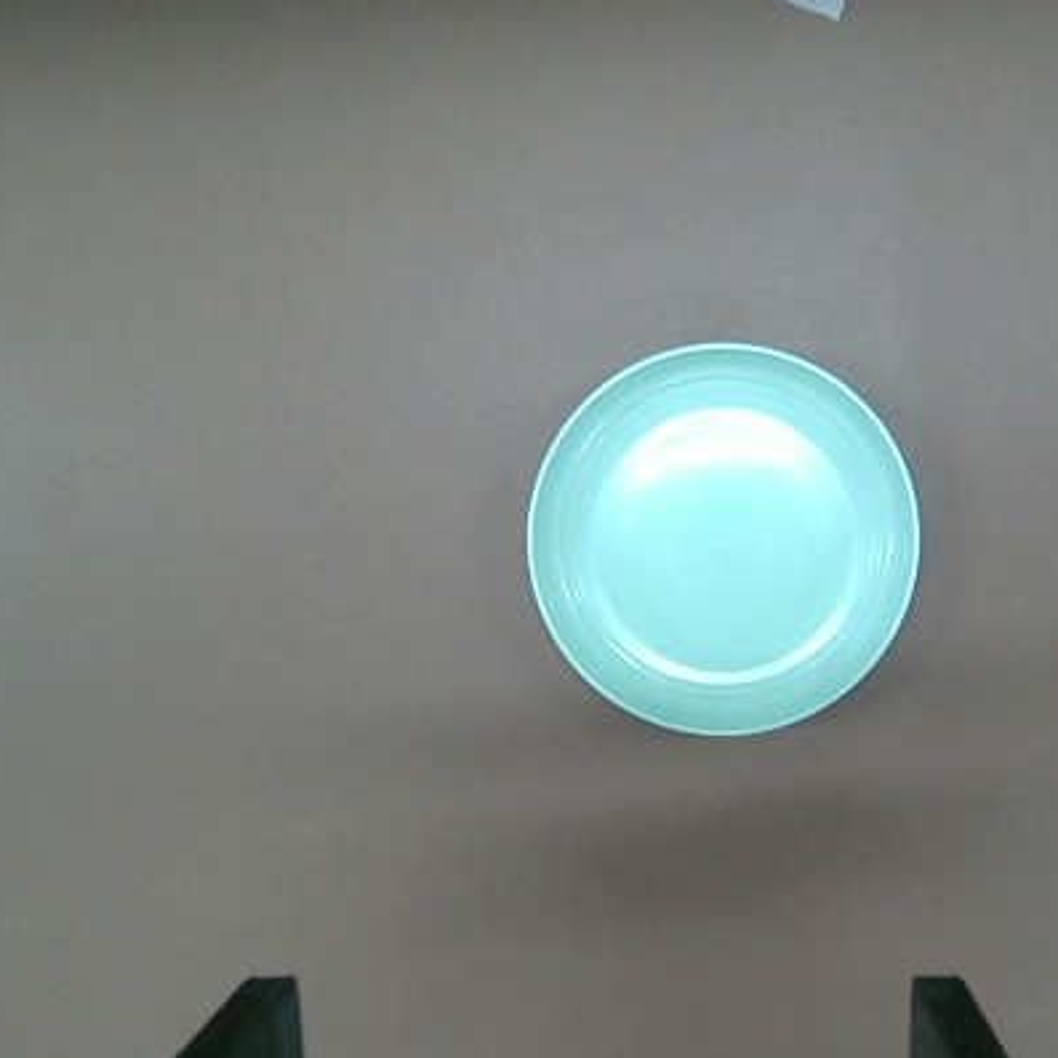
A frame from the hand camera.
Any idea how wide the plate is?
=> About 19.6 cm.
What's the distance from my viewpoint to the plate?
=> About 53.9 cm.
